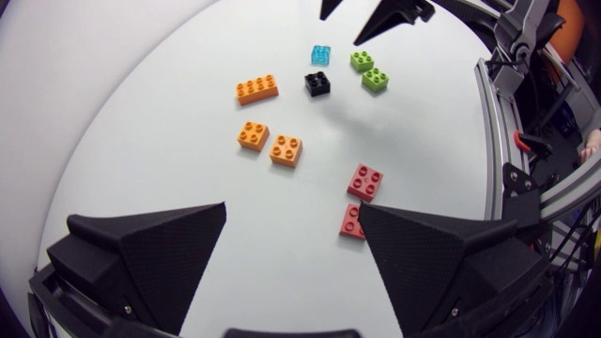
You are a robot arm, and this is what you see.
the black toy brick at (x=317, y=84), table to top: 22 millimetres.
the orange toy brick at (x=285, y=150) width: 33 millimetres.
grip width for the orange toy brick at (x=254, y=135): 37 millimetres.
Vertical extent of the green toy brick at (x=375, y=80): 23 millimetres.
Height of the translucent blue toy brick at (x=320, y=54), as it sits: 19 millimetres.
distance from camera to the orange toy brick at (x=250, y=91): 311 millimetres.
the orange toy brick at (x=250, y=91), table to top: 22 millimetres.
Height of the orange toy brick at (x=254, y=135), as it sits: 22 millimetres.
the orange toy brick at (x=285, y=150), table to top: 22 millimetres.
